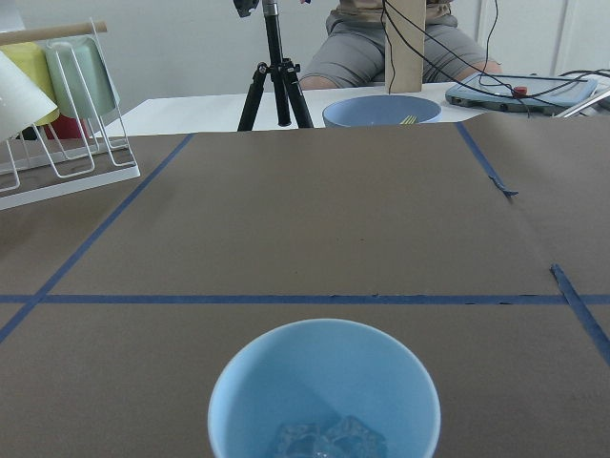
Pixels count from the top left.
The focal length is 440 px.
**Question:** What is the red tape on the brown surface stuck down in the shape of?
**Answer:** The tape is blue, not red; it forms crossing straight lines.

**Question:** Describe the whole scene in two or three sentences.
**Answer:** A brown tabletop marked with lines of tape has a light blue container at the front holding something clear, and a white rack with colourful cups on the left. Behind it, a white surface holds a black tripod, a blue bowl and a light blue flat object with dark cables running over it. A seated person in grey shorts is partly visible in the background.

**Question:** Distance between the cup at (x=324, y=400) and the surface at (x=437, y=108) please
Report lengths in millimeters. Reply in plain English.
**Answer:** Around 651 millimeters.

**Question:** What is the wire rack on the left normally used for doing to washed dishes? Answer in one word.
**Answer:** Drying

